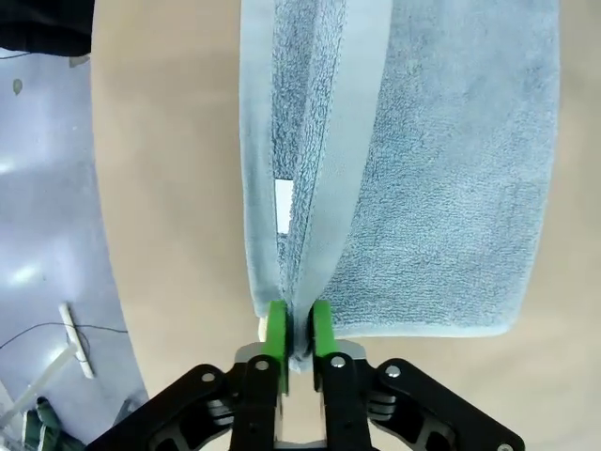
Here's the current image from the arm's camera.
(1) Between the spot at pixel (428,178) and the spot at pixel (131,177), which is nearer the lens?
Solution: the spot at pixel (428,178)
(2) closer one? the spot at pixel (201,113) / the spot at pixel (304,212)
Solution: the spot at pixel (304,212)
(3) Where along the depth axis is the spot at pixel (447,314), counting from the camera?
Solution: 19.1 centimetres
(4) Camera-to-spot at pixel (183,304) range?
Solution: 22.3 centimetres
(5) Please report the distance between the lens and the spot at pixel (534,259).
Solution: 17.7 centimetres
